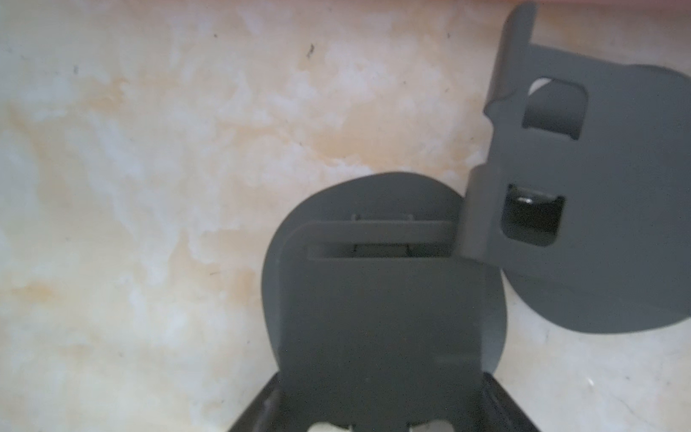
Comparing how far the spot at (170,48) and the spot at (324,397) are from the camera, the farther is the spot at (170,48).
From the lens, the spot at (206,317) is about 10.6 centimetres away.
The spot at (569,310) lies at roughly 8.7 centimetres from the camera.
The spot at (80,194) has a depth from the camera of 11.3 centimetres.
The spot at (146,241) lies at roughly 10.9 centimetres from the camera.
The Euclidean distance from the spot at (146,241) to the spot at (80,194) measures 2.9 centimetres.
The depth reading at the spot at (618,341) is 8.5 centimetres.
